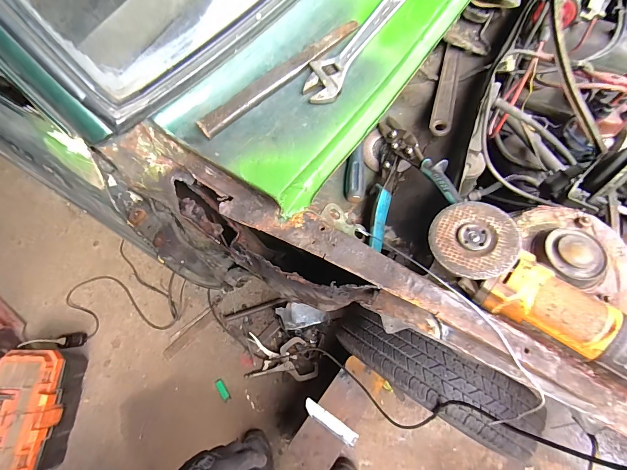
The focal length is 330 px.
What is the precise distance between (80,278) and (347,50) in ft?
5.018

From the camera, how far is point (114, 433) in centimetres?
120.7

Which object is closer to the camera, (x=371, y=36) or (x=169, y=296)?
(x=371, y=36)

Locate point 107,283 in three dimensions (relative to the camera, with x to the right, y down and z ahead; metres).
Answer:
(-0.855, 0.199, 1.417)

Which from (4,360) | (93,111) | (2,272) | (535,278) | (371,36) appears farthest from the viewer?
(2,272)

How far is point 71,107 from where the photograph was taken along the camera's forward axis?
0.360 metres

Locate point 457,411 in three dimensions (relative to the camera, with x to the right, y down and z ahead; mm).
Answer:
(282, 344, 650)

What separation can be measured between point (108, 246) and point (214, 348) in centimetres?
68.1

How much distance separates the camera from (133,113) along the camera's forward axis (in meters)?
0.368

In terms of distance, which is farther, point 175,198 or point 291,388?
point 291,388

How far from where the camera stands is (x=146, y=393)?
124.2 centimetres

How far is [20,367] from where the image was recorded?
1.125 metres

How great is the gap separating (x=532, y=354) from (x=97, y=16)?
0.561 m

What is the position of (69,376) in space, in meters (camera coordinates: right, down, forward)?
(-0.899, 0.522, 1.265)

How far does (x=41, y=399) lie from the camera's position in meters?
1.085

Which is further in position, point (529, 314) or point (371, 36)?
point (371, 36)

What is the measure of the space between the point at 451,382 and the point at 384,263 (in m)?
0.438

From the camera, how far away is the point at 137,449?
1.176 metres

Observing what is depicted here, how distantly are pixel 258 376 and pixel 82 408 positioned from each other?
0.641 m

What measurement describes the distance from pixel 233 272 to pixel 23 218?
4.488 ft

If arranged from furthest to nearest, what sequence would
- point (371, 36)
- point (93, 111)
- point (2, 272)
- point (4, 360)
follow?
1. point (2, 272)
2. point (4, 360)
3. point (371, 36)
4. point (93, 111)

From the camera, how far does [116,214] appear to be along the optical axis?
413mm

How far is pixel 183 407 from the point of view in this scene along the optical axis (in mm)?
1214
